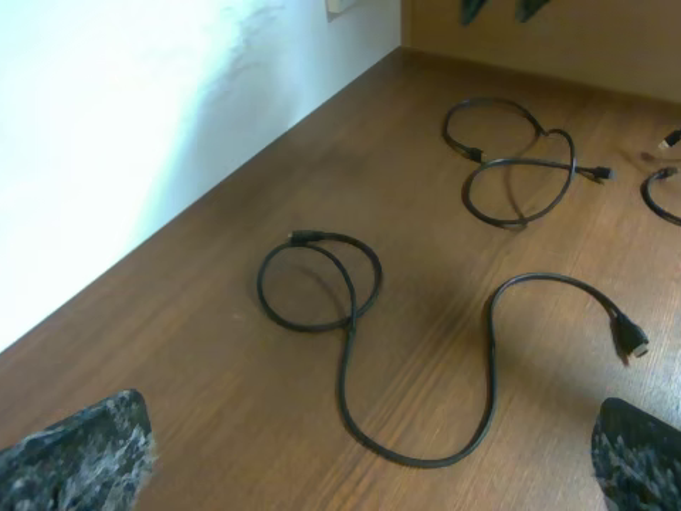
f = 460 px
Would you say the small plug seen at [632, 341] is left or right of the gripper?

right

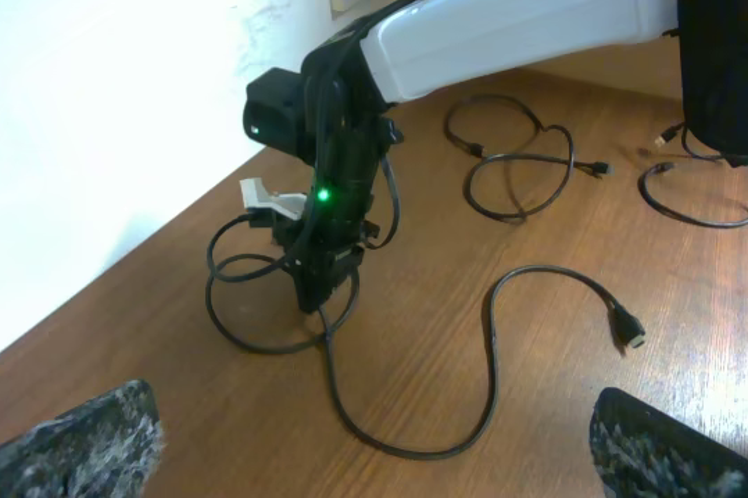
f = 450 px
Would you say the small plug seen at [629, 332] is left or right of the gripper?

right

